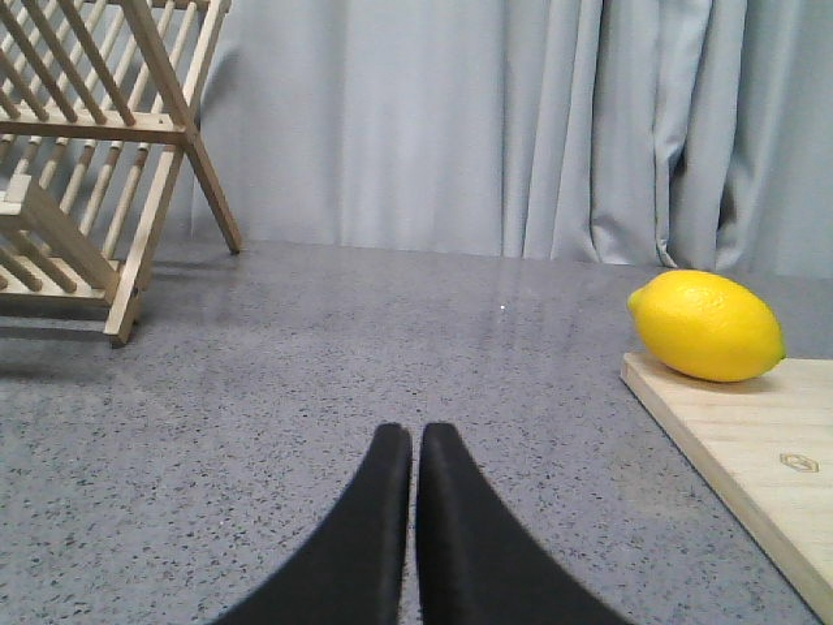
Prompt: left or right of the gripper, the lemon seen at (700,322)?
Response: right

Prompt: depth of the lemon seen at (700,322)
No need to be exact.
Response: around 0.38 m

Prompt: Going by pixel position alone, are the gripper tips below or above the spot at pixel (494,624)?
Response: above

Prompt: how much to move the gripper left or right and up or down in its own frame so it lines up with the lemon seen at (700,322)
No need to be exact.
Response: right 0.17 m; down 0.08 m

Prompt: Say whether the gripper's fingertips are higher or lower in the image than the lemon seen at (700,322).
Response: lower

